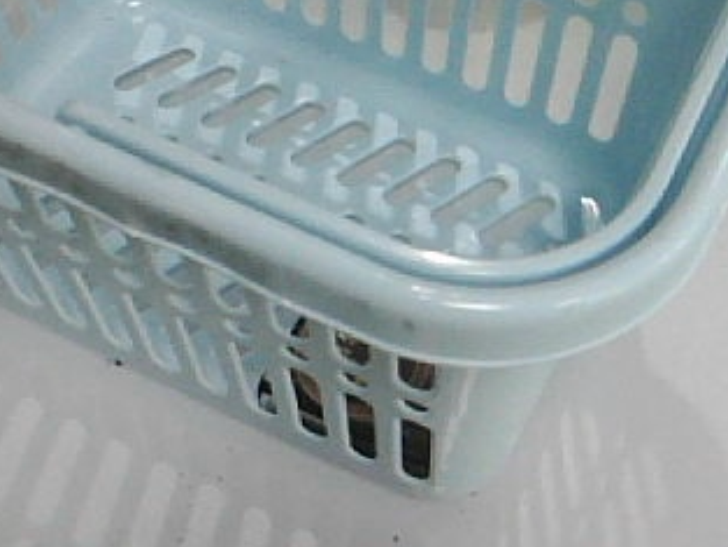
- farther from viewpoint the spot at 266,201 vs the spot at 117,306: the spot at 117,306
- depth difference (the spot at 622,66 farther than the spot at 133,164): 228 millimetres
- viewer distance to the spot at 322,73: 513 millimetres
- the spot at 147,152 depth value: 256 millimetres
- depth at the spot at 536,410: 429 millimetres
